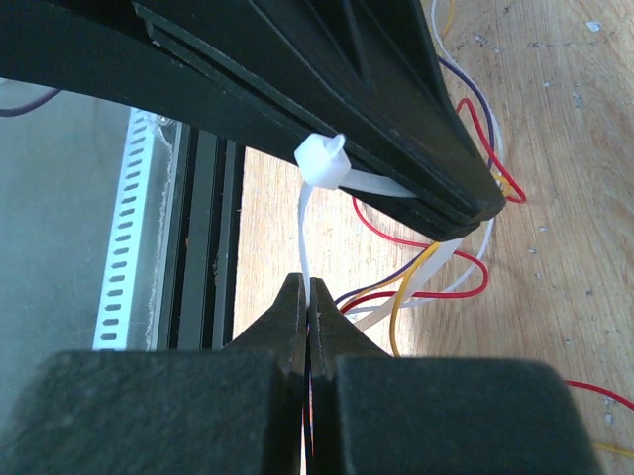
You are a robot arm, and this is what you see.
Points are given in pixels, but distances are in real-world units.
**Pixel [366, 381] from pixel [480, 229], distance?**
~6.7 inches.

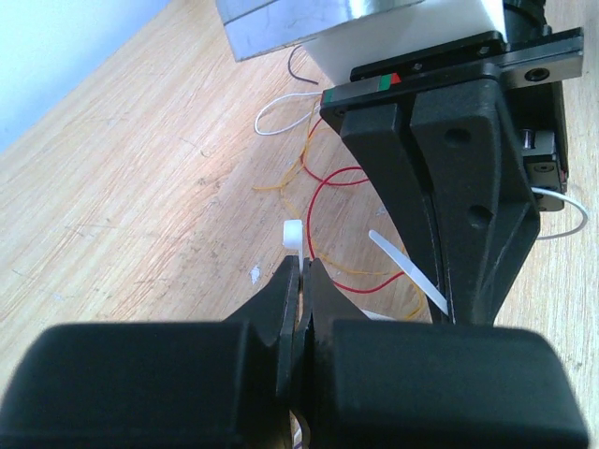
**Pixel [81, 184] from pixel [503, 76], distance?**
~17.2 inches.

